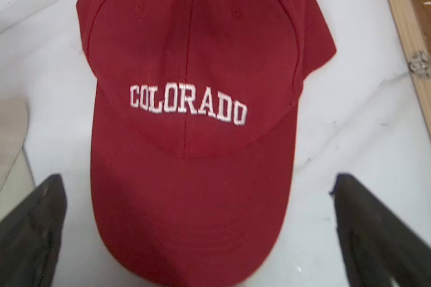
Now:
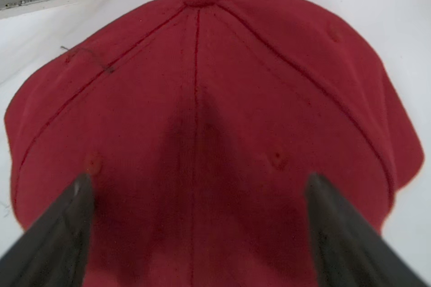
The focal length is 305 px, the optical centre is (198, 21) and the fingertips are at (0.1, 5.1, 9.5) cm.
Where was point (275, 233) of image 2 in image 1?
[230, 46]
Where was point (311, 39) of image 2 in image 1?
out of view
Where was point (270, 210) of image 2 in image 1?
[230, 37]
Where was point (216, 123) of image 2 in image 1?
out of view
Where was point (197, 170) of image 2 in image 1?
[192, 15]
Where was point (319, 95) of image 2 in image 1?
out of view
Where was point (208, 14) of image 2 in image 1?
out of view
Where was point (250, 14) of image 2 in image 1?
out of view
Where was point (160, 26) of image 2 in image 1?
out of view
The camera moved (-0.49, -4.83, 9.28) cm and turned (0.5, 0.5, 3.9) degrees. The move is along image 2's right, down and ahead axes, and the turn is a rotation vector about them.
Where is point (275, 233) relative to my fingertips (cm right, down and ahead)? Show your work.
Match in image 1: (230, 46)
Lens distortion: small
Corrected for the turn = (230, 46) rotated by (-0.5, -0.5, -3.9) degrees = (229, 47)
Parallax in y = 47 − 233 = -186 px
Pixels from centre = 47 − 21 = 26 px
Depth = (focal length × move down − pixels from centre × move ahead) / parallax = (305 × (-4.83) − 26 × 9.28) / (-186) = (-1473.15 − 241.28) / (-186) = -1714.43 / (-186) = 9.2 cm
Right of the camera ≈ 2.3 cm
Down from the camera ≈ 6.0 cm
Offset = (right, down, depth) − fingertips = (2.3, 6.0, 9.2) − (0.1, 5.1, 9.5) = (2.2, 0.9, -0.3) cm
Between the fingers? maybe
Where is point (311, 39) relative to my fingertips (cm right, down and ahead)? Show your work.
Match in image 1: out of view, so can't triangulate
Depth by eye ≈ 11.2 cm
Right of the camera = (x − centre x) × depth / focal length = (311 − 198) × 11.2 / 305 = 4.1 cm
Down from the camera = (y − centre y) × depth / focal length = (39 − 21) × 11.2 / 305 = 0.7 cm
Offset = (right, down, depth) − fingertips = (4.1, 0.7, 11.2) − (0.1, 5.1, 9.5) = (4.0, -4.4, 1.7) cm
Between the fingers? no
